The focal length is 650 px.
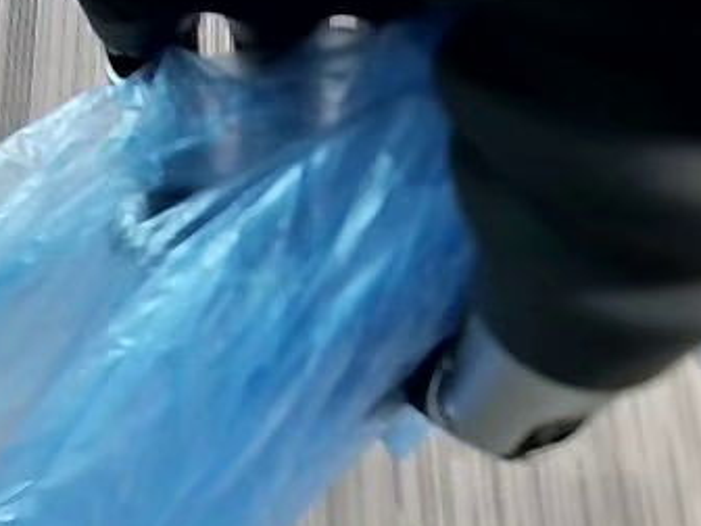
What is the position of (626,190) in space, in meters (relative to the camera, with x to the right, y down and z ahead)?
(0.025, -0.006, 0.058)

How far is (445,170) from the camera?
3.58 inches

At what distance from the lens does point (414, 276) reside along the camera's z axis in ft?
0.318

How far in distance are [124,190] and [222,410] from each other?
34mm

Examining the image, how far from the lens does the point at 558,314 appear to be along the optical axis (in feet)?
0.241

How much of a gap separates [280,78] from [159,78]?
2.0 centimetres

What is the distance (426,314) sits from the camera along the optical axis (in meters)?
0.101

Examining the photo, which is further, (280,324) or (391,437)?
(391,437)

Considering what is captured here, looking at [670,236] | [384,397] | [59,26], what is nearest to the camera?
[670,236]

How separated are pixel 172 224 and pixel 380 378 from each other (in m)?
0.040

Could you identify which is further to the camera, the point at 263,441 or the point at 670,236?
the point at 263,441

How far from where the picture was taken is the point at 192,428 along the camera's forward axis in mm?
87

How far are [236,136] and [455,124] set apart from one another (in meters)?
0.038

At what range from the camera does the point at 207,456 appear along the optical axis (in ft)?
0.291

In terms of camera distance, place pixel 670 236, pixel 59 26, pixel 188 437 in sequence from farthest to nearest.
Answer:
1. pixel 59 26
2. pixel 188 437
3. pixel 670 236

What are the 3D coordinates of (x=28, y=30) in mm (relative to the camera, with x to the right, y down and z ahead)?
(-303, -218, 657)

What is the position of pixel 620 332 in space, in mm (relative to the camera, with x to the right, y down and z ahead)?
(30, 8, 71)

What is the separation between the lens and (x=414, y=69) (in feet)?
0.298

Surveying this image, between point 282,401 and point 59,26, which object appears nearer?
point 282,401

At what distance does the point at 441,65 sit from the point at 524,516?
35.10 inches

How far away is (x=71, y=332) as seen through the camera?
8.4 centimetres

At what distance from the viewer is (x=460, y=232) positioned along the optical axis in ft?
0.311

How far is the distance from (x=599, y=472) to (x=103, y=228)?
1014 millimetres
